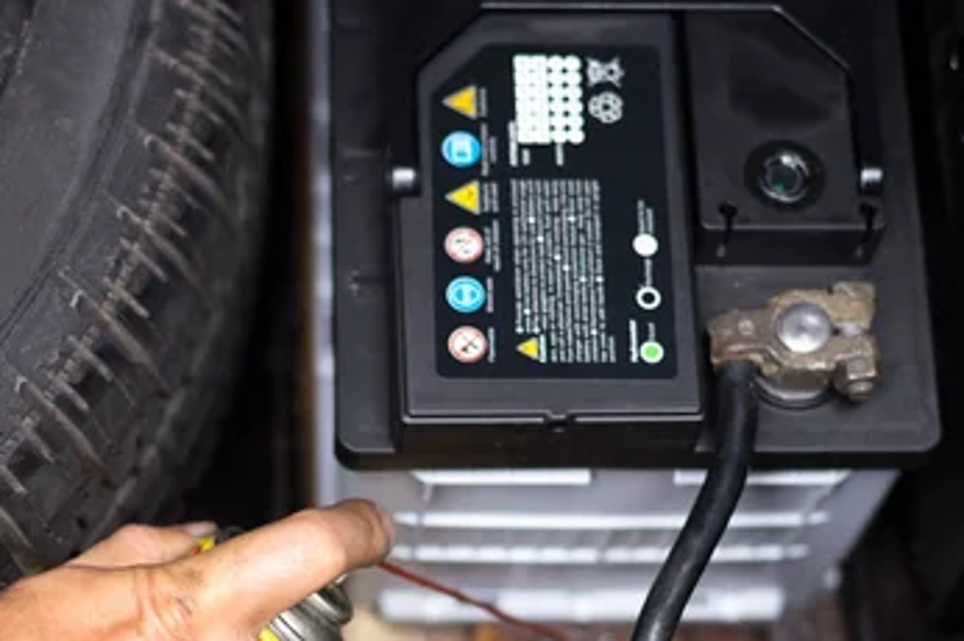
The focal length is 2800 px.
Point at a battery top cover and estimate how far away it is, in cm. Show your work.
Pixel: (553, 232)
Opposite edges: (547, 422), (553, 15)
Size in pixels = √((553 - 547)² + (422 - 15)²) = 407 px
True size ≈ 12.5 cm
Depth = focal length × true size / size in pixels = 2800 × 12.5 / 407 = 86.0 cm
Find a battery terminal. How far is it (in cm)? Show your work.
Pixel: (806, 344)
Opposite edges: (711, 344), (876, 344)
Size in pixels = 876 - 711 = 165 px
True size ≈ 5.0 cm
Depth = focal length × true size / size in pixels = 2800 × 5.0 / 165 = 84.8 cm
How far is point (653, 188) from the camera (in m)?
0.868
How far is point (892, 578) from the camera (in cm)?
104.1
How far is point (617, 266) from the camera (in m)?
0.859
